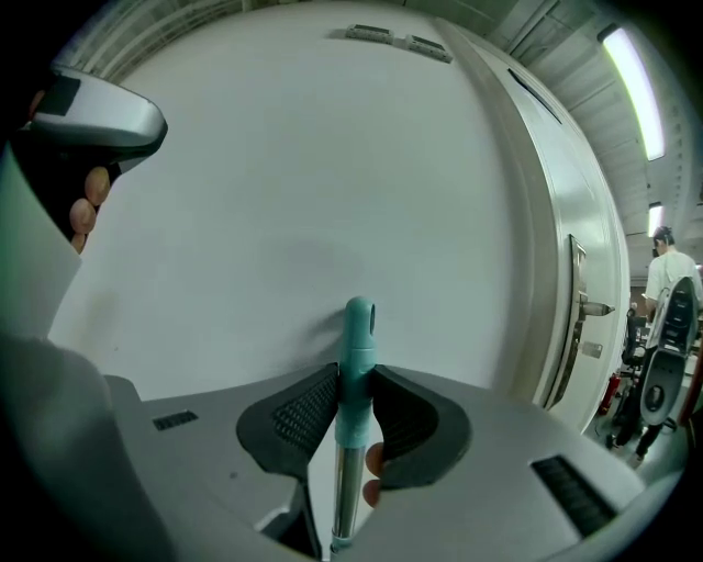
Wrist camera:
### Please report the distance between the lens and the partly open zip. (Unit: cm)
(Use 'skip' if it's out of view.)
skip

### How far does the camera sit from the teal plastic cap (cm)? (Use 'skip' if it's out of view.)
9.7

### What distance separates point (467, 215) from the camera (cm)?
12.9

